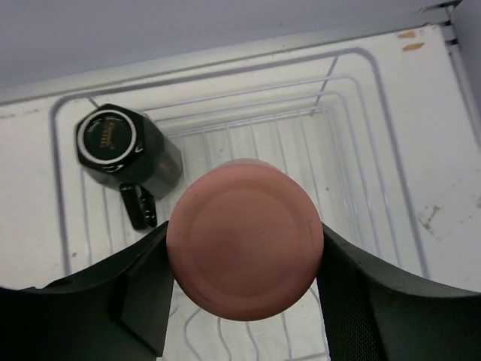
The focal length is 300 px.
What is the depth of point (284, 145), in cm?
38.1
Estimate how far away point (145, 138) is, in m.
0.249
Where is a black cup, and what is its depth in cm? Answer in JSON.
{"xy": [124, 150], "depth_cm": 24.1}
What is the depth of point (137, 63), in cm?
39.7
